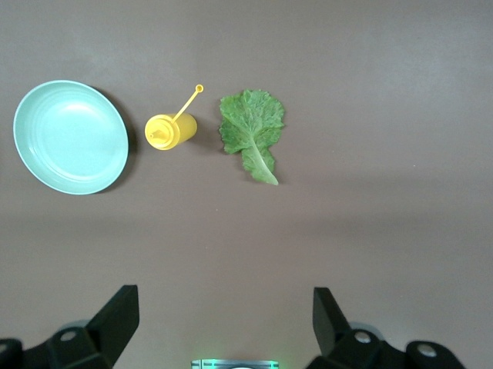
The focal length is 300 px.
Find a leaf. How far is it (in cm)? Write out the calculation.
Position in the image: (252, 124)
Edge pixels: (251, 90), (251, 174)
Size in the image = 174 − 90 = 84 px
True size ≈ 14.6 cm
Depth = focal length × true size ÷ size in the image = 300 × 14.6 ÷ 84 = 52.1 cm
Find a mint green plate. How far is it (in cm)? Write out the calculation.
Position in the image: (71, 137)
Edge pixels: (27, 93), (114, 180)
Size in the image = √((114 − 27)² + (180 − 93)²) = 123 px
True size ≈ 20.5 cm
Depth = focal length × true size ÷ size in the image = 300 × 20.5 ÷ 123 = 50.0 cm
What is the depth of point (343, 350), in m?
0.099
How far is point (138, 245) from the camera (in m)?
0.594
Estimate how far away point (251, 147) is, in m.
0.521
